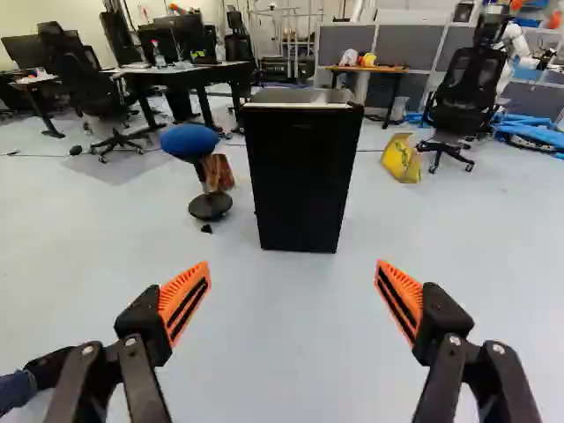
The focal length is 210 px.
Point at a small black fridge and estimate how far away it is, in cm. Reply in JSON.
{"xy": [302, 176], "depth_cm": 93.0}
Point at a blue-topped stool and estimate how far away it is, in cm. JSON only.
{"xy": [189, 141], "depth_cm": 110.1}
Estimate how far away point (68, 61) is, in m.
1.557
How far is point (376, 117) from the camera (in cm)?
326.9
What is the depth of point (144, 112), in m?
2.870
